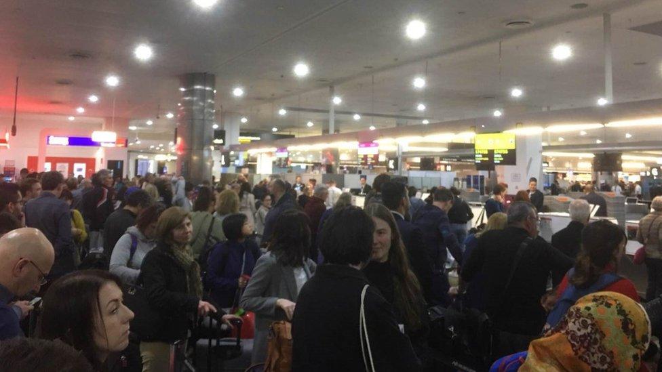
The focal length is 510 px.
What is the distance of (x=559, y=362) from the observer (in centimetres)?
169

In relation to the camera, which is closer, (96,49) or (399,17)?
(399,17)

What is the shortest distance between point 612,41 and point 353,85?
20.9 feet

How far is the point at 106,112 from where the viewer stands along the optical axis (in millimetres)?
20031

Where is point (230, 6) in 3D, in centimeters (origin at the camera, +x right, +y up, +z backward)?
(-144, 258, -740)

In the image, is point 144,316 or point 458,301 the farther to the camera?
point 458,301

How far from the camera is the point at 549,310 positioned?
3166 mm

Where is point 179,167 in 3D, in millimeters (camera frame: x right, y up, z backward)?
(-3797, 459, -12898)

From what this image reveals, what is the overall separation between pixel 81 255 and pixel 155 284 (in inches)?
196

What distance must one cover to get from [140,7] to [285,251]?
605cm

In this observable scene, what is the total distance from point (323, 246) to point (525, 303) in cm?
209

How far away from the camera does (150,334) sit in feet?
10.1

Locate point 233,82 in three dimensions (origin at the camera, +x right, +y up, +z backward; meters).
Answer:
(-2.54, 2.71, -13.46)

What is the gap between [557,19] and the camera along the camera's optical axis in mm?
7914

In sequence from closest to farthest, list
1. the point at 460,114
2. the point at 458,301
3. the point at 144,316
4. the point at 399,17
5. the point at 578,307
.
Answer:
the point at 578,307 < the point at 144,316 < the point at 458,301 < the point at 399,17 < the point at 460,114

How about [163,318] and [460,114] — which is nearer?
[163,318]

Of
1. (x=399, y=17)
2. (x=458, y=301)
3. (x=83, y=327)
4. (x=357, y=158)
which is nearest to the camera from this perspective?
(x=83, y=327)

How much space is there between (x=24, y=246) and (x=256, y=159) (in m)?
32.8

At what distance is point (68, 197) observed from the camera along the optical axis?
749 centimetres

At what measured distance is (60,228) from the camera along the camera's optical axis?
207 inches

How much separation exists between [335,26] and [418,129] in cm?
376

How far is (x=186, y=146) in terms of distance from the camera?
12.5m

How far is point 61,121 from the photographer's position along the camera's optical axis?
2266 centimetres
